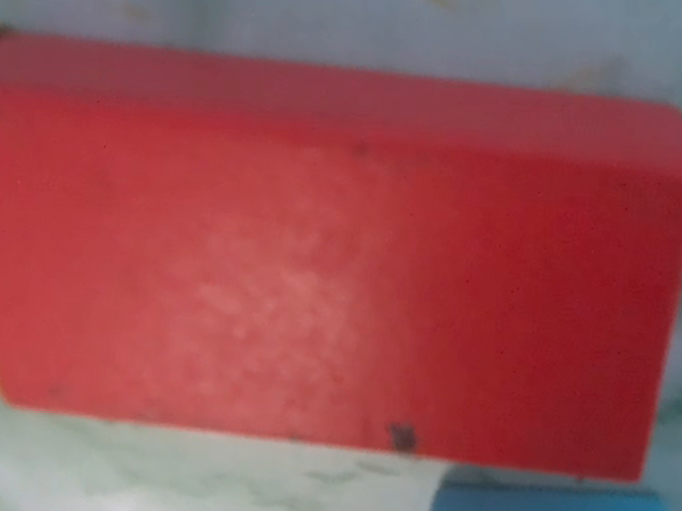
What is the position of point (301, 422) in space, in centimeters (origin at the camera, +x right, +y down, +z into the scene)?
(-0.3, 1.5, 6.5)

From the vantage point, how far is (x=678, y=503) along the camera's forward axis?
0.236ft

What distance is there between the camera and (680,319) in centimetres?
6.3

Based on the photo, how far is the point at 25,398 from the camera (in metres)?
0.072

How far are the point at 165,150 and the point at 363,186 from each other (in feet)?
0.050

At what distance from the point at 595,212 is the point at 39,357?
52mm

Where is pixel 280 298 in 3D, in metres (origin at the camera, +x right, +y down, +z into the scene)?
(-0.004, 0.004, 0.060)

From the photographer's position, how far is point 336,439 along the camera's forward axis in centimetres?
6.5

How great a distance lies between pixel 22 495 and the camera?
10.2cm

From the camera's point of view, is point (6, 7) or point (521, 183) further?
point (6, 7)

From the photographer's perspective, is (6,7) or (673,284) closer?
(673,284)

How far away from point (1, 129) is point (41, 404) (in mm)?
25

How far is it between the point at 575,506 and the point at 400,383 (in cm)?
3.0

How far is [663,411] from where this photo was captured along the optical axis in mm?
68

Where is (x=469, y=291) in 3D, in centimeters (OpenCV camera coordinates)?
(1.1, 0.3, 5.4)

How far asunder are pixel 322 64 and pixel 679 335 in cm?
4.3

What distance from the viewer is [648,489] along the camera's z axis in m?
0.072

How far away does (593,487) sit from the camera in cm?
7.4

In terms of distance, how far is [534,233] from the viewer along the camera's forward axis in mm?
50
